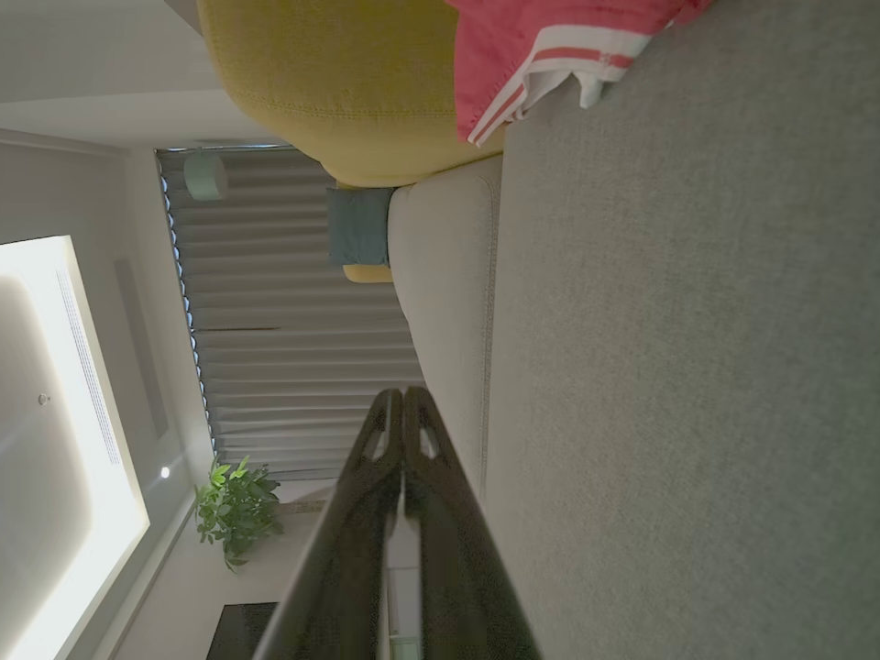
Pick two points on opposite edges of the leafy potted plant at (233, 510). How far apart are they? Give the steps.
Real size ≈ 69.0 cm
Edge pixels: (201, 537), (271, 480)
Size in pixels = √((271 − 201)² + (537 − 480)²) = 90 px
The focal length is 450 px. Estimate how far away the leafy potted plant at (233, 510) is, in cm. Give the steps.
Depth = focal length × real size ÷ size in pixels = 450 × 69.0 ÷ 90 = 345.0 cm
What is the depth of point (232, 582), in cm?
330.4
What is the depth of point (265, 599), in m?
3.135
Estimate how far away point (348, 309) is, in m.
3.916
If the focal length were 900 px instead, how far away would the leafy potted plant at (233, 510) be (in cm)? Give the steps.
Depth = focal length × real size ÷ size in pixels = 900 × 69.0 ÷ 90 = 690.0 cm
